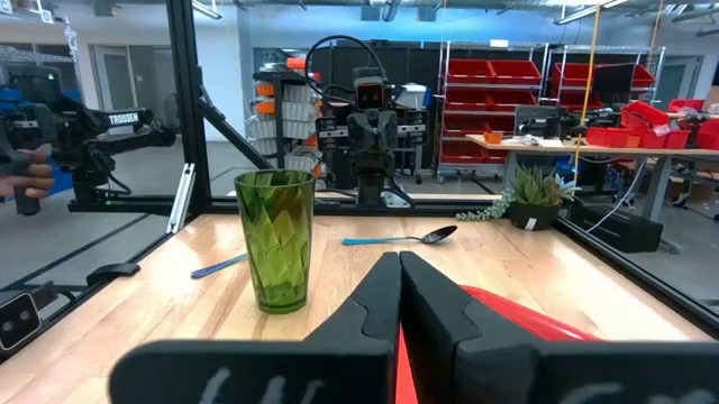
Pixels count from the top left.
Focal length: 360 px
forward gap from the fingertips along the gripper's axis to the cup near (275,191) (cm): 25.0
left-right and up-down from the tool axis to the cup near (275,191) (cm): 9.7 to the left / 6.1 down
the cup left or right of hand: left
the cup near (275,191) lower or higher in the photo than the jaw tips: higher
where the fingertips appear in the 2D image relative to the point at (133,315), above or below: above
